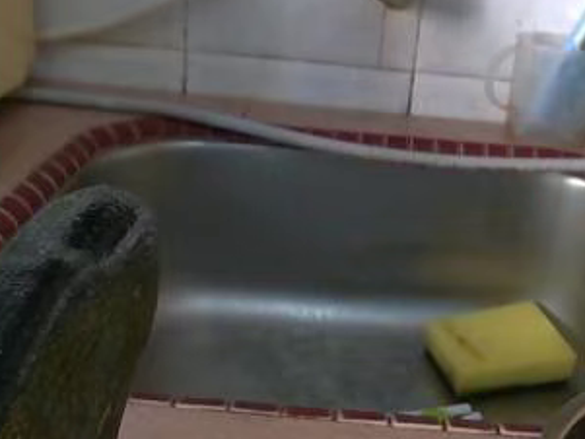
What's the distance to the sponge located at (500,344) from the camera position, in m? -> 0.576
What's the distance to the spot at pixel (96,430) from the camera position, in m? -> 0.083
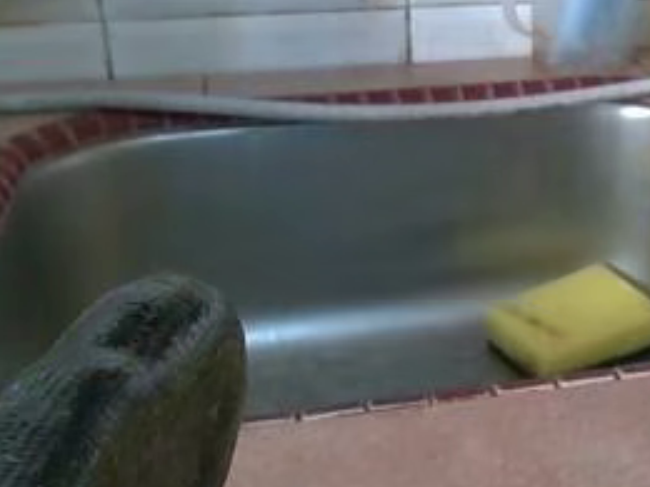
What's the distance to the yellow sponge located at (576,320) from the camera position, in m? -> 0.602
What's the distance to the spot at pixel (443,148) from the camera position, in m? -> 0.607
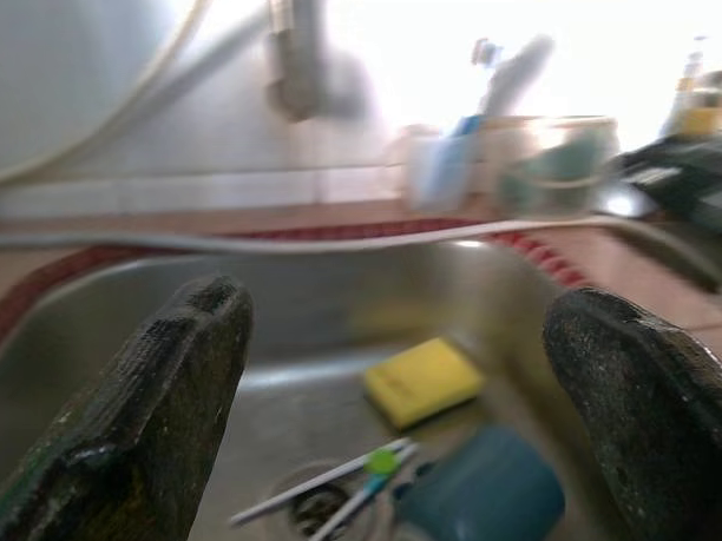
What's the distance to the drain located at (329,492) from the camera position, in m? -> 0.379
What's the distance to the spot at pixel (643,113) from the camera position, in m? -> 0.431
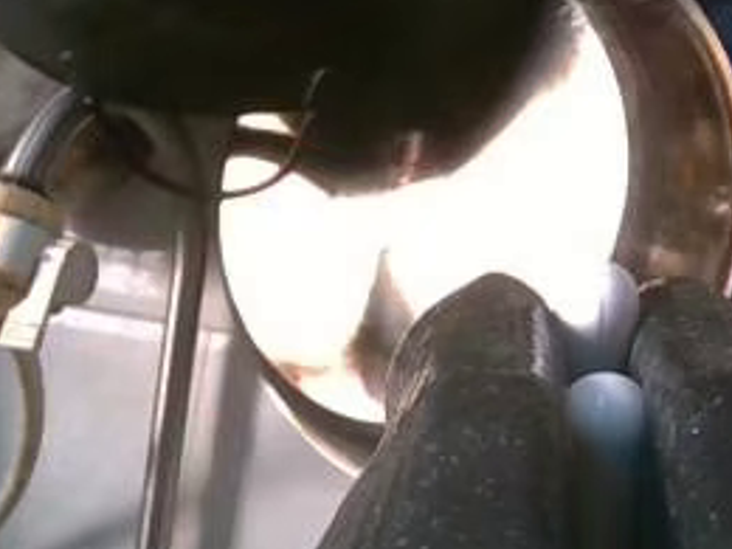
What's the distance to the thin pale utensil handle located at (603,443) from the camera position, in m? -> 0.076
What's the distance to the spot at pixel (175,347) from the camera position, in m? -> 0.589
